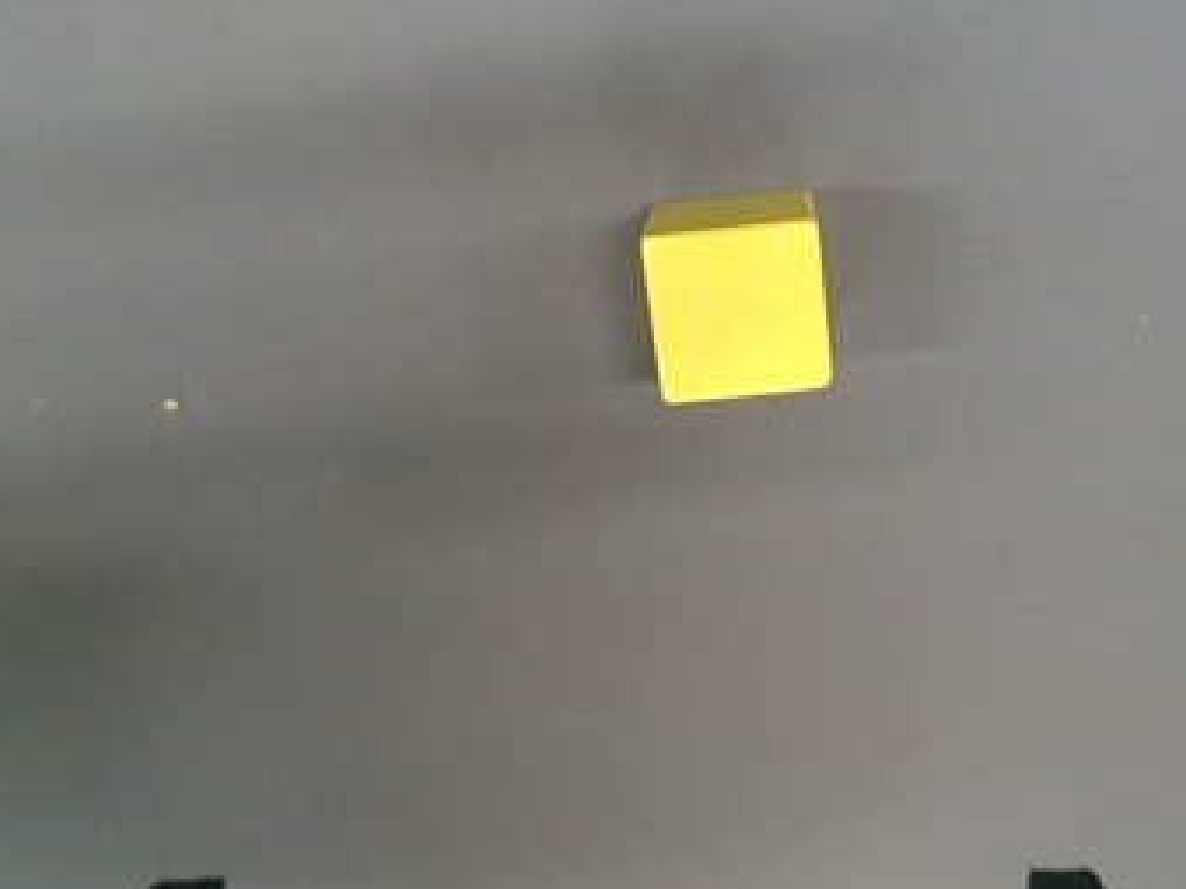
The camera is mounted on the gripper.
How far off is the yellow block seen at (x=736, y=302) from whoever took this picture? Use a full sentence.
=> The yellow block seen at (x=736, y=302) is at a depth of 38.3 cm.
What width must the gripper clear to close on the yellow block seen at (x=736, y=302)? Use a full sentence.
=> The yellow block seen at (x=736, y=302) has a width of 5.1 cm.
